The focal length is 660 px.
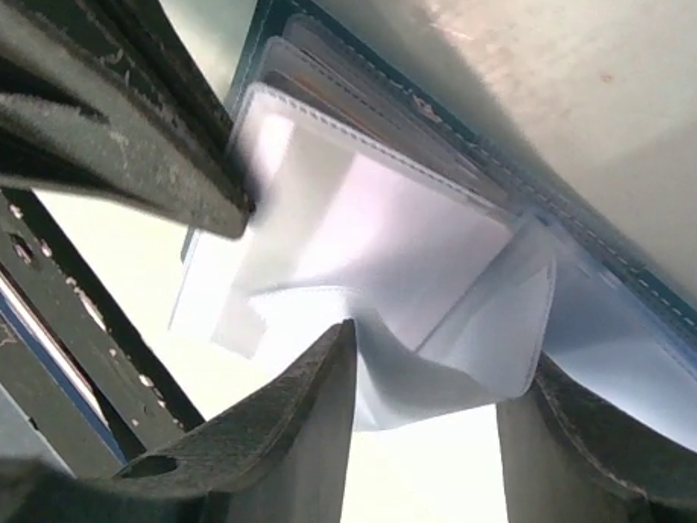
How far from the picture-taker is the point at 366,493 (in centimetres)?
22.7

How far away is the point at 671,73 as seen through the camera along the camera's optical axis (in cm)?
11.0

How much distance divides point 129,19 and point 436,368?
0.097 metres

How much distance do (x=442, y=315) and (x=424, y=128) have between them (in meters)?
0.043

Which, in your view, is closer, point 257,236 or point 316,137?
point 316,137

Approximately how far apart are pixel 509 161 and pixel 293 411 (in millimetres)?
73

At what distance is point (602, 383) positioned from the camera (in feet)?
0.464

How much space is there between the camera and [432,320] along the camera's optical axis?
15.3 centimetres

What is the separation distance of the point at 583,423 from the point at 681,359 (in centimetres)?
6.0

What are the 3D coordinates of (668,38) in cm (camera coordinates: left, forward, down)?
(-5.6, 10.8, -3.9)

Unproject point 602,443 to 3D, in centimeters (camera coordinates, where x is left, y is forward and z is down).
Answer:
(-3.2, 7.8, 2.3)

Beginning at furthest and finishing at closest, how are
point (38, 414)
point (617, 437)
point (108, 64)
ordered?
point (38, 414) > point (108, 64) > point (617, 437)

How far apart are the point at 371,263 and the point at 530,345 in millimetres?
42

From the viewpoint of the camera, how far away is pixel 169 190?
137 mm

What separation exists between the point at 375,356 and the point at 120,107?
0.260ft

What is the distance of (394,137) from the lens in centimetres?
13.5

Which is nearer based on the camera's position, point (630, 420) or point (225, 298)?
point (630, 420)

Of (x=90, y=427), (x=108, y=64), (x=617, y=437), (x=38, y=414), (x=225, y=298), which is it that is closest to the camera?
(x=617, y=437)

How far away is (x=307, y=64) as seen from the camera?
5.40 inches

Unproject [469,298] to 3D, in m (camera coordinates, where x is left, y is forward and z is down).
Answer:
(-0.028, 0.147, 0.008)

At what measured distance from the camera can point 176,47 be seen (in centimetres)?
13.0

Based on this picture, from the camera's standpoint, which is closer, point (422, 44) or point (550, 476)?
point (550, 476)

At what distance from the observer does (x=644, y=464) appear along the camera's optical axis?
69 millimetres
